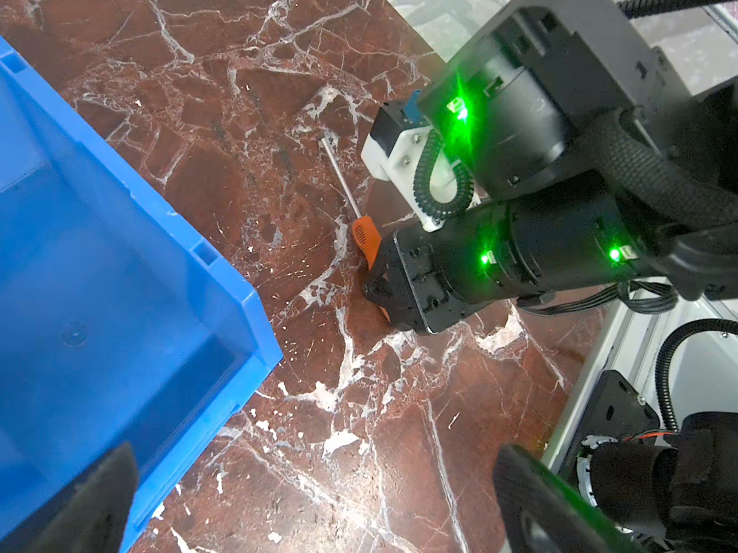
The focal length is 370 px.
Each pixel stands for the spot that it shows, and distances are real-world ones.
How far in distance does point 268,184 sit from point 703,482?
1.200 ft

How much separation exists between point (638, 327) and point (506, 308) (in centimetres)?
18.2

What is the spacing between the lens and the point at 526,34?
13.6cm

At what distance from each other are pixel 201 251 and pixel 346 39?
1.146 feet

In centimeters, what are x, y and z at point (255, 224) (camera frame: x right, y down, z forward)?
(-10.1, -4.3, 31.0)

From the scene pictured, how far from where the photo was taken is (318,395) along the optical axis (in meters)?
0.295

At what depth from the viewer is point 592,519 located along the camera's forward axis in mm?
75

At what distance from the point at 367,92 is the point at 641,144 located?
1.060 feet

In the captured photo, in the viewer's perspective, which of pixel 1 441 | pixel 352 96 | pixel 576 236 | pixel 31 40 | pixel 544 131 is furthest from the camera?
pixel 352 96

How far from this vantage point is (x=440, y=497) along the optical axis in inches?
12.43

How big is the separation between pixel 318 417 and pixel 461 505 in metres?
0.136

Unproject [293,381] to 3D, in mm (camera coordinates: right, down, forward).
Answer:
(-61, 77, 289)

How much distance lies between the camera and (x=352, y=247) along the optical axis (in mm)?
345

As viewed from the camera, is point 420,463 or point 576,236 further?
point 420,463

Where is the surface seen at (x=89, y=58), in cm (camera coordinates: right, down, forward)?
(-24.6, -18.0, 28.4)

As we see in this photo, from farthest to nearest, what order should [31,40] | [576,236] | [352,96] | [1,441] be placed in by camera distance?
[352,96]
[31,40]
[1,441]
[576,236]

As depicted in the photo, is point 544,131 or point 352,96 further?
point 352,96

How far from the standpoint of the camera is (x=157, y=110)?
0.979 ft

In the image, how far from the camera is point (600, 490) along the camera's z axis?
1.147 ft

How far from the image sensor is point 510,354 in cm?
38.8

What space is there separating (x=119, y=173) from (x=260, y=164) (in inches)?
6.58

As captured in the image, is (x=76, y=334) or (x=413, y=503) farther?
(x=413, y=503)

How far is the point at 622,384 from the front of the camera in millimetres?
419
